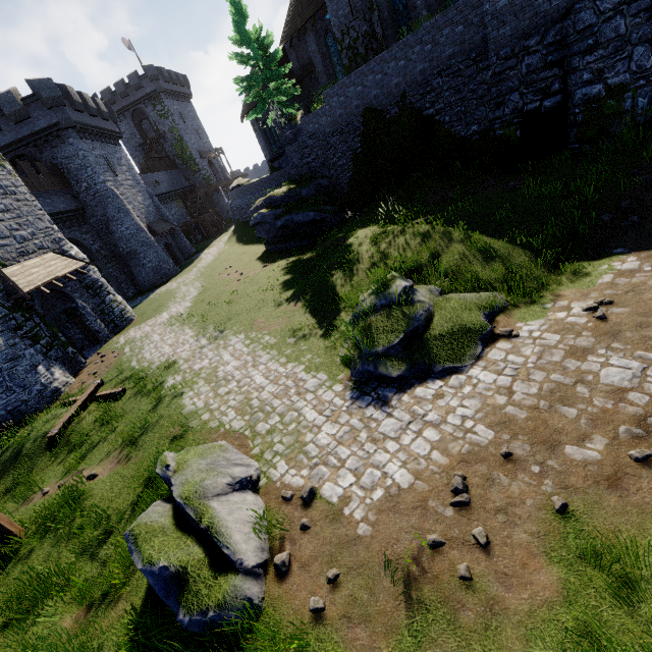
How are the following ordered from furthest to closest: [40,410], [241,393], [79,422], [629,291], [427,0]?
[427,0] → [40,410] → [79,422] → [241,393] → [629,291]

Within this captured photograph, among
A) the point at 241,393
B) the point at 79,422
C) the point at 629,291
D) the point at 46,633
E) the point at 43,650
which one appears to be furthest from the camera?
the point at 79,422

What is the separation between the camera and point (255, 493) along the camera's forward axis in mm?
6238

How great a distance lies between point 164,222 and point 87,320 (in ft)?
67.7

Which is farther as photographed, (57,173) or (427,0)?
(57,173)

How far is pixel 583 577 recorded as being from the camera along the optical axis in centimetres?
368

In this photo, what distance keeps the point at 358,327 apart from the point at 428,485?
4.31 metres

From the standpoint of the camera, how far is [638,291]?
21.9ft

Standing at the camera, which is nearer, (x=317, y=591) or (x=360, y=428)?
(x=317, y=591)

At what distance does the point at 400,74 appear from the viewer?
15922 mm

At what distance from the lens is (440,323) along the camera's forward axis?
7984mm

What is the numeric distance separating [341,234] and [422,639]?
16.7m

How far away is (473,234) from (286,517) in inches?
396

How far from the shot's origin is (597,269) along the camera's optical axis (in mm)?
7930

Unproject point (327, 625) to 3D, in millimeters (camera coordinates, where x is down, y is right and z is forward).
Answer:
(3805, 19, 4148)

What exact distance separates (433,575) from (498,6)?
1752cm

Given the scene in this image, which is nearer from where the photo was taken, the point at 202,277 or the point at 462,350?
the point at 462,350

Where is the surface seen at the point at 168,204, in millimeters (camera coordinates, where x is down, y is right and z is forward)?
(-16793, -21711, 44969)

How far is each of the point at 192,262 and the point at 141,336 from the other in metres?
19.0

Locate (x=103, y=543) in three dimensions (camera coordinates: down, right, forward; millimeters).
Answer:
(4441, -4545, 6656)

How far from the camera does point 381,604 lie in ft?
13.6

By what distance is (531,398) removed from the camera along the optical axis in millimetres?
5871

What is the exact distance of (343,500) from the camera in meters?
5.53
